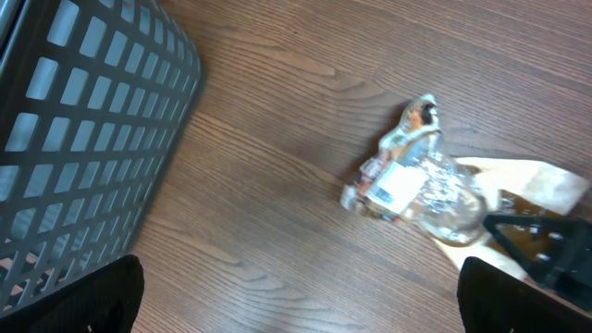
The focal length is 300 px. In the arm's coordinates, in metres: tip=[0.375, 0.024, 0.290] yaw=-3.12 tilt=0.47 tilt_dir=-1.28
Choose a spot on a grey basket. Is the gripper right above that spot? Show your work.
Grey basket: pixel (104, 81)
Spot straight below the gripper: (327, 192)
Offset right in the image ≈ -0.174 m
Offset up in the image ≈ 0.101 m
Image right, in the arm's axes = (cos(yaw), sin(yaw)) = (cos(-3.12), sin(-3.12)) = (-1.000, -0.022)
Image up, in the arm's axes = (-sin(yaw), cos(yaw)) = (0.022, -1.000)
Move = offset right × image right + offset up × image up = -0.174 × (-1.000, -0.022) + 0.101 × (0.022, -1.000) = (0.176, -0.097) m
Goal = tip + move = (0.375, 0.024) + (0.176, -0.097) = (0.551, -0.073) m
Length of the move = √(0.176² + (-0.097)²) = 0.201 m
Lined up (within 0.02 m)? 0.201 ≥ 0.02, so no
